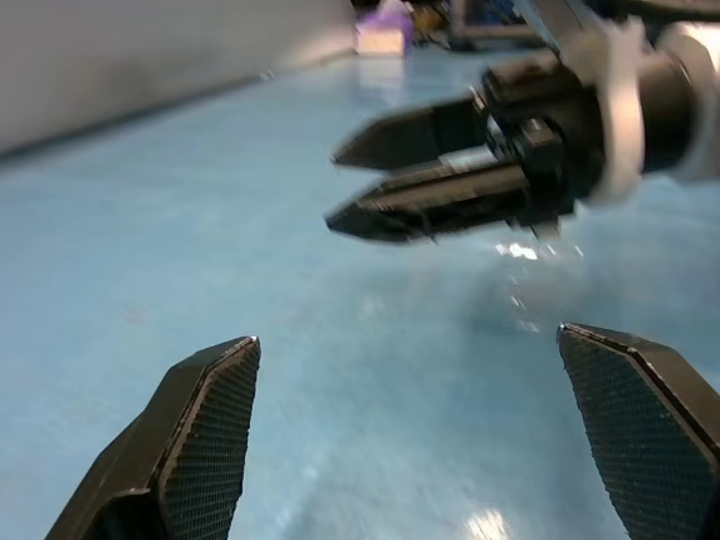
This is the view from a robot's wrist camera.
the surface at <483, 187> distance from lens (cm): 17
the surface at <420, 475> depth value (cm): 16
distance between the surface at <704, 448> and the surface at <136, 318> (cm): 24
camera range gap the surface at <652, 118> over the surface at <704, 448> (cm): 11
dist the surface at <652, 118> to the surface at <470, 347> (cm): 11
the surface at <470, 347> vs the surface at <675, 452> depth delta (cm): 14
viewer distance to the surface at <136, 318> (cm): 24
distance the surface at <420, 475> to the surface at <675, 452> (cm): 10
